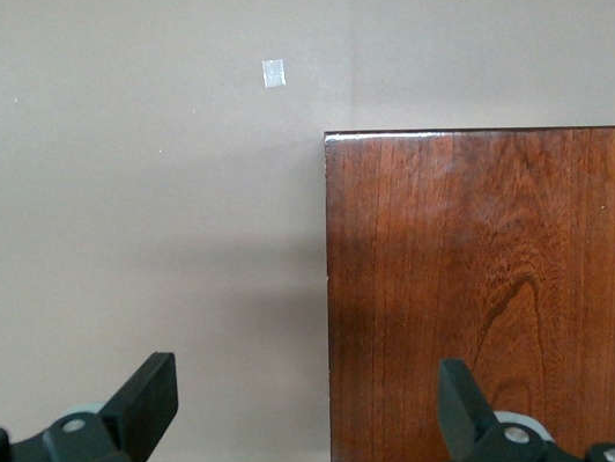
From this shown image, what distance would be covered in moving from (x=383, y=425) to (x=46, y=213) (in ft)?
1.55

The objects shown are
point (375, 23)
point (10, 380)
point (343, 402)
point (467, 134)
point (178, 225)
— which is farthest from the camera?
point (10, 380)

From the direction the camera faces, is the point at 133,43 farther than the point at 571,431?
Yes

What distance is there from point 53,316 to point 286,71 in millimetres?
435

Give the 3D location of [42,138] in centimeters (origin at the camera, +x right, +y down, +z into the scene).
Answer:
(-32.4, -11.3, 54.6)

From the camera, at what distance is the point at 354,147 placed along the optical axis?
0.33 metres

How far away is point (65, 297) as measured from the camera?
0.58 meters

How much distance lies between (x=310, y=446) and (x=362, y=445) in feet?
0.87

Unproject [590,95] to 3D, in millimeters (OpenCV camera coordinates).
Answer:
(332, -159, 519)

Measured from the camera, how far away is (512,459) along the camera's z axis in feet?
0.32

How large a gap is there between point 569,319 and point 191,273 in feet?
1.37

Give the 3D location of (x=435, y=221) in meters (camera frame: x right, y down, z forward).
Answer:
(0.097, -0.007, 0.341)

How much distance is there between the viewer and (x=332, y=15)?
0.51m

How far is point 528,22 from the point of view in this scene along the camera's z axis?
50.6cm

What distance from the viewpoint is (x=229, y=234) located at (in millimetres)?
561

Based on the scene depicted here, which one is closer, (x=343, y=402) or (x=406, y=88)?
(x=343, y=402)

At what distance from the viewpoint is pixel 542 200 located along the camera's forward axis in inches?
13.27

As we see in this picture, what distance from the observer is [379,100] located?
527 mm

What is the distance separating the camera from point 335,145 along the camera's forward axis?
0.33 m

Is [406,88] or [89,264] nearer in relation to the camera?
[406,88]

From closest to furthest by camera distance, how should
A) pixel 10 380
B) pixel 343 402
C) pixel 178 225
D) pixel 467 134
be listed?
pixel 467 134 → pixel 343 402 → pixel 178 225 → pixel 10 380

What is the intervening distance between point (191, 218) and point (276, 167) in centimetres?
12.5

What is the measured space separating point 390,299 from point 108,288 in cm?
39.5
